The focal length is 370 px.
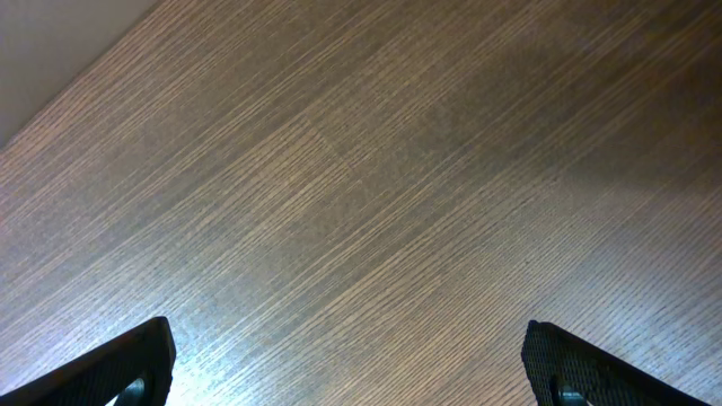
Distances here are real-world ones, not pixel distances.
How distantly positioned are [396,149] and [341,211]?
57 millimetres

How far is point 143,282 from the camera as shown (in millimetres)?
261

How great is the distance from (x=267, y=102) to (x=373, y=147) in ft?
0.27

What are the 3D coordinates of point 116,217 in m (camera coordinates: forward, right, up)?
(0.265, -0.176, -0.011)

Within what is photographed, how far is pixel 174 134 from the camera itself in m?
0.27

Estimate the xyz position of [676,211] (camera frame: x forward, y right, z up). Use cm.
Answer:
(23.9, 21.0, -0.7)

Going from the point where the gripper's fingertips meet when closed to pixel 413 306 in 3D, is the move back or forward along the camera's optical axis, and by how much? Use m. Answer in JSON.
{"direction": "forward", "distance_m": 0.152}

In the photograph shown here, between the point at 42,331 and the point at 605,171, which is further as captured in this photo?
the point at 42,331

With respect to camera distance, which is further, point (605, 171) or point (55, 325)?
point (55, 325)

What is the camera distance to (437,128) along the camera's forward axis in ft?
0.83

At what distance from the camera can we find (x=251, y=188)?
25.9 cm

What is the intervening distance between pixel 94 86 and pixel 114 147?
50 millimetres

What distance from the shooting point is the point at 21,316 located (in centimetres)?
26.6

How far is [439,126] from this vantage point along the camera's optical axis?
25.2 cm

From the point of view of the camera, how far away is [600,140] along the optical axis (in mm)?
245

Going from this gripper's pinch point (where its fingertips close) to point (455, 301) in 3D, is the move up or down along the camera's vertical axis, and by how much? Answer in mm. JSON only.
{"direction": "down", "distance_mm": 32}

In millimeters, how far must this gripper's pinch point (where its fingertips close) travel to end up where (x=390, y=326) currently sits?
161

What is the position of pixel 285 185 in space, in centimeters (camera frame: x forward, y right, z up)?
(25.7, -5.0, 1.1)

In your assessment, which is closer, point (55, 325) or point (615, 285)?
point (615, 285)

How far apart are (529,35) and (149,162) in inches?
11.24

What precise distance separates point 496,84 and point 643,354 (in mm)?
202

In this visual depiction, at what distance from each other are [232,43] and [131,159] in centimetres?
11.3

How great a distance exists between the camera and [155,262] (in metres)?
0.26

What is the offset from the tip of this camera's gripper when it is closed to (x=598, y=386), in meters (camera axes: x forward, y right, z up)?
(-0.026, 0.046, 0.000)

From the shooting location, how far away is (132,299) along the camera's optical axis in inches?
10.26
